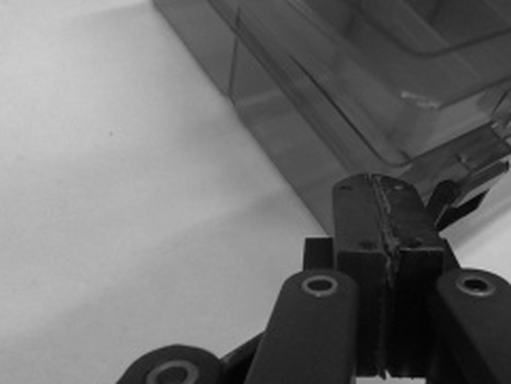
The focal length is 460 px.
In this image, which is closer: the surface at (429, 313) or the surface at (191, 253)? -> The surface at (429, 313).
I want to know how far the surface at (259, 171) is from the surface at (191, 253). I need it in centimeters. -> 3.6 centimetres.
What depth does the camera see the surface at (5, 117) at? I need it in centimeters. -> 14.5 centimetres.
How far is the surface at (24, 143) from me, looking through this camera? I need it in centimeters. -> 14.1 centimetres.
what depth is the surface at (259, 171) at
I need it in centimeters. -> 14.8 centimetres.
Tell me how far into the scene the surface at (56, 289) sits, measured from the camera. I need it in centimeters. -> 11.9 centimetres.
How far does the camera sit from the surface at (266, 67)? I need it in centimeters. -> 12.6 centimetres.
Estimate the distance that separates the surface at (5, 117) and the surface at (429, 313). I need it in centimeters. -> 13.1 centimetres.
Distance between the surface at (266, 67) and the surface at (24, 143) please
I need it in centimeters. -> 7.2 centimetres.
